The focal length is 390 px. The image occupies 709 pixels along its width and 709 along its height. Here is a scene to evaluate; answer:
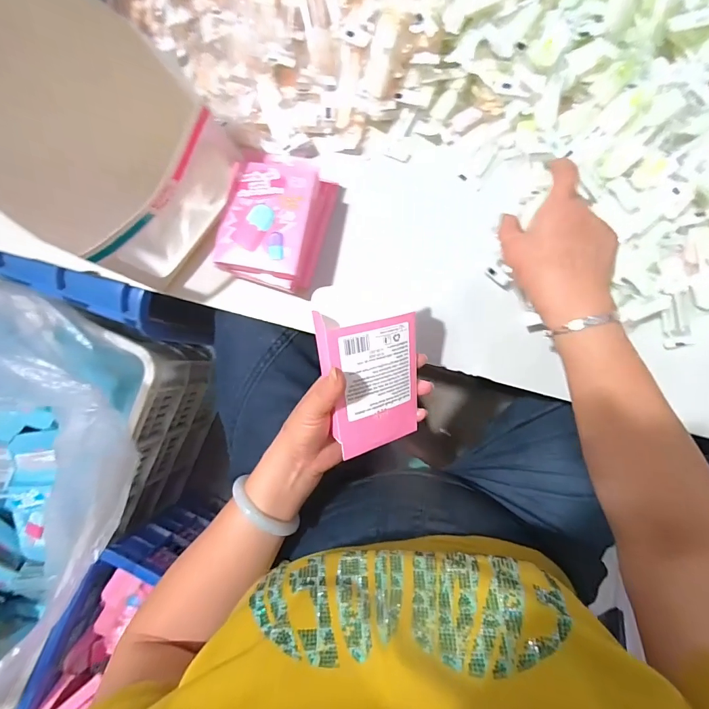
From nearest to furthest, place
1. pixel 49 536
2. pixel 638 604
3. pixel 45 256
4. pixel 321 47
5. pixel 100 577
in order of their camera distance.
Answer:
1. pixel 638 604
2. pixel 321 47
3. pixel 45 256
4. pixel 49 536
5. pixel 100 577

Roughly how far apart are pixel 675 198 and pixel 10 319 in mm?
757

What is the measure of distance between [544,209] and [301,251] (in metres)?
0.221

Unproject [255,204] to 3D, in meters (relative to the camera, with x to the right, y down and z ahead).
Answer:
(-0.094, -0.142, 0.373)

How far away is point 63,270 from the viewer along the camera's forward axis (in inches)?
18.41

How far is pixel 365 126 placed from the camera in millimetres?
433

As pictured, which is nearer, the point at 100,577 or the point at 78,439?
the point at 78,439

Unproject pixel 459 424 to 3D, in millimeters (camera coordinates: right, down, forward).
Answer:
(223, 149, 825)

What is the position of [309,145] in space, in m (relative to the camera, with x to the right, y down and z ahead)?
(-0.049, -0.230, 0.433)

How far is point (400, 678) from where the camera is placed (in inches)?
8.28

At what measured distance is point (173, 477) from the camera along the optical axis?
2.664 ft

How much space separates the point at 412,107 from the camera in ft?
1.375

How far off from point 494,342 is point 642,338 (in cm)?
14.4

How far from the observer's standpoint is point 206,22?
412mm

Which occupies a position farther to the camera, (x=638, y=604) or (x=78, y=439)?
(x=78, y=439)

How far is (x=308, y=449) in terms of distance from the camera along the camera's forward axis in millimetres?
342

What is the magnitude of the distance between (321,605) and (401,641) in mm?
52

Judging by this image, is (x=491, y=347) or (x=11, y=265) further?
(x=11, y=265)

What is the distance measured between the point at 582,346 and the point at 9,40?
498 millimetres

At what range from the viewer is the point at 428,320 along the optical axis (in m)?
0.417

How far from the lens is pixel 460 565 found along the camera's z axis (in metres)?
0.256

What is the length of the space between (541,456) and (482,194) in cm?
30.7

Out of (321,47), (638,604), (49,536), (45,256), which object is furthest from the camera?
(49,536)
